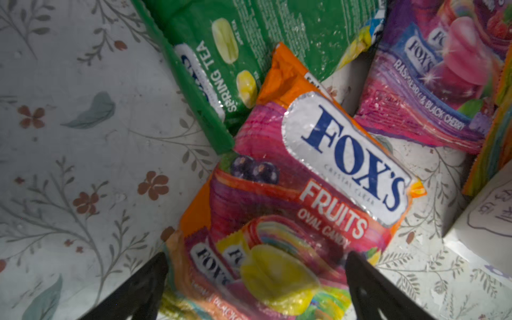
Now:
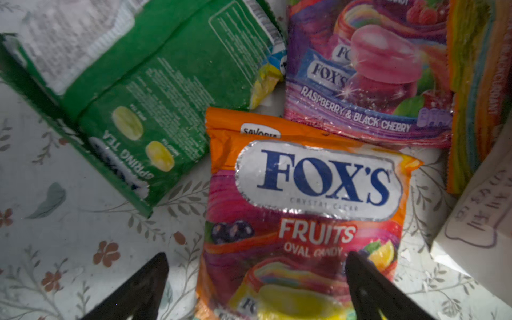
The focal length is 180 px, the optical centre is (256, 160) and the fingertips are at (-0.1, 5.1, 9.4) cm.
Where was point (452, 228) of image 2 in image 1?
[476, 219]
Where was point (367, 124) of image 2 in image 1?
[433, 114]
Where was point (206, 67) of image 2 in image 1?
[314, 8]
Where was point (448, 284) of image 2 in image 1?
[443, 268]
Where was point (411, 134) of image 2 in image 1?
[461, 133]
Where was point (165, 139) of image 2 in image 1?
[256, 72]
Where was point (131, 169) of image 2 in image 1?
[218, 95]
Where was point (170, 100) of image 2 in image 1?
[268, 31]
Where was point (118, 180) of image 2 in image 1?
[202, 103]
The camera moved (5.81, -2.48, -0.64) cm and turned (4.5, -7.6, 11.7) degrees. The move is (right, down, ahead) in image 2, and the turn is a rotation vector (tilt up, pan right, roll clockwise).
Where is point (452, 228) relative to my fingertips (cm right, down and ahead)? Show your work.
Match in image 1: (476, 219)
Lens distortion: small
Corrected for the turn = (476, 219) rotated by (-4.5, 7.6, -11.7) degrees = (566, 189)
Shift in x = 566 - 452 = 114 px
Pixels from centre = 566 - 256 = 310 px
Depth = (focal length × move right - pixels from centre × move ahead) / shift = (180 × 5.81 - 310 × (-0.64)) / 114 = (1045.8 - (-198.4)) / 114 = 1244.2 / 114 = 10.9 cm
Right of the camera ≈ 11.9 cm
Down from the camera ≈ 3.9 cm
Offset = (right, down, depth) - fingertips = (11.9, 3.9, 10.9) - (-0.1, 5.1, 9.4) = (12.0, -1.2, 1.5) cm
Between the fingers? no
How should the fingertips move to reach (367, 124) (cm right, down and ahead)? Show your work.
Match in image 1: (433, 114)
Lens distortion: small
Corrected for the turn = (433, 114) rotated by (-4.5, 7.6, -11.7) degrees = (467, 81)
Shift in x = 467 - 367 = 100 px
Pixels from centre = 467 - 256 = 211 px
Depth = (focal length × move right - pixels from centre × move ahead) / shift = (180 × 5.81 - 211 × (-0.64)) / 100 = (1045.8 - (-135.04)) / 100 = 1180.84 / 100 = 11.8 cm
Right of the camera ≈ 7.3 cm
Down from the camera ≈ -2.2 cm
Offset = (right, down, depth) - fingertips = (7.3, -2.2, 11.8) - (-0.1, 5.1, 9.4) = (7.4, -7.3, 2.4) cm
Between the fingers? no
